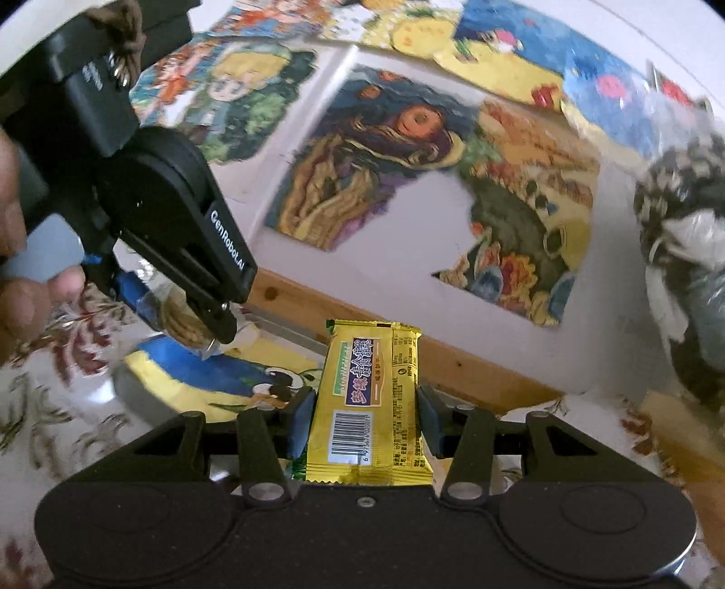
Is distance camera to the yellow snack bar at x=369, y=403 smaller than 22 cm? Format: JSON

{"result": true}

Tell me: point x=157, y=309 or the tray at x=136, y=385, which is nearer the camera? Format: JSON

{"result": "point x=157, y=309"}

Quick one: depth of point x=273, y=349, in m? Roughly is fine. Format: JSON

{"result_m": 0.45}

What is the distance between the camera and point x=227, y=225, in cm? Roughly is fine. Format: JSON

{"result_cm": 12}

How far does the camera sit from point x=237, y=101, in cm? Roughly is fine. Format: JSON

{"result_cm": 54}

